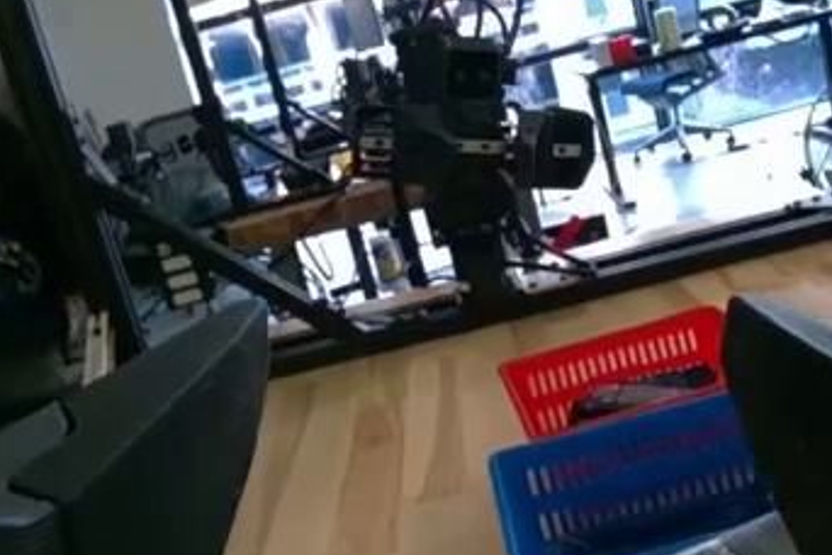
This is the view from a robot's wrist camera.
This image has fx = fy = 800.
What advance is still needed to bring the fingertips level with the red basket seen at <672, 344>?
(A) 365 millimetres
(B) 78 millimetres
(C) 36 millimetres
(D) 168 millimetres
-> (A)
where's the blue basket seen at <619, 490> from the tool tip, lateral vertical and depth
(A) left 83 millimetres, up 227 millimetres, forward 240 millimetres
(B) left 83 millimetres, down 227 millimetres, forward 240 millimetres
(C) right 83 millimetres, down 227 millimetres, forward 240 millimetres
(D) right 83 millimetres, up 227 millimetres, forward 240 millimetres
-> (C)
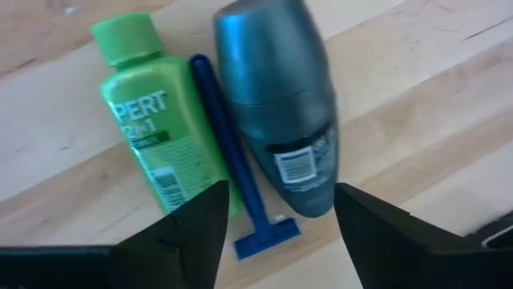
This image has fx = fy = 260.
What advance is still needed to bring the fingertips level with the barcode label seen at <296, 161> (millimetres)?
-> 8 millimetres
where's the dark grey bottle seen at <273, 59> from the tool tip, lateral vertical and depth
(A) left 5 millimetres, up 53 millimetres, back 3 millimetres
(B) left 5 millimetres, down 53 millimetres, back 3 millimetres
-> (A)
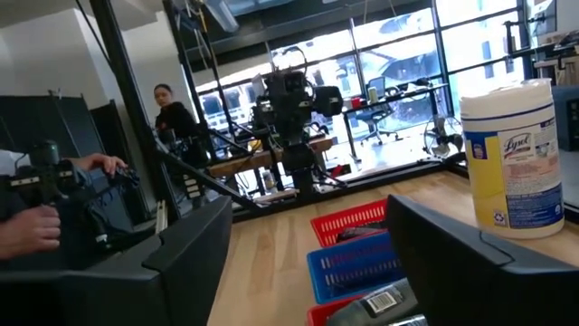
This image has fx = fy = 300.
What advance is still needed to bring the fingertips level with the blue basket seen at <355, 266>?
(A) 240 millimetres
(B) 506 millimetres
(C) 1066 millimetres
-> (A)
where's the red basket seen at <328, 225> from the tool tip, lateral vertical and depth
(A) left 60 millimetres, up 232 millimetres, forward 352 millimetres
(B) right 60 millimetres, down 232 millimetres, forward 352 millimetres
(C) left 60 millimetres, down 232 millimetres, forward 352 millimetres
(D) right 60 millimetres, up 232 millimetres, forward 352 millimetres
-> (B)
